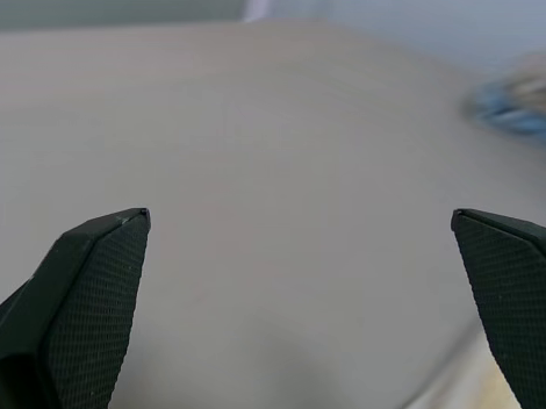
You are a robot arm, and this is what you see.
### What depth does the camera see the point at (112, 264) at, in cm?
8.2cm

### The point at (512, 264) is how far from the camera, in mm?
84mm

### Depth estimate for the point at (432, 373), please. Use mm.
230mm

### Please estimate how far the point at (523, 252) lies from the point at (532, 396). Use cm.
2.4cm

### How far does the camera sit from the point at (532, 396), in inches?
3.1in

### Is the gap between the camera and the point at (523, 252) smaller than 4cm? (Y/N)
N

